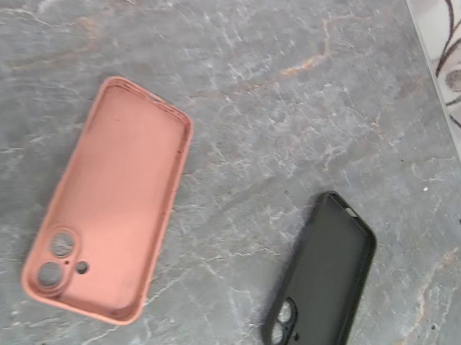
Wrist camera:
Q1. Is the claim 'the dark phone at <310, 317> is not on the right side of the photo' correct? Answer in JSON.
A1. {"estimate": "no"}

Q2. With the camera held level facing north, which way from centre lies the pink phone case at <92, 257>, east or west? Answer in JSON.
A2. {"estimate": "west"}

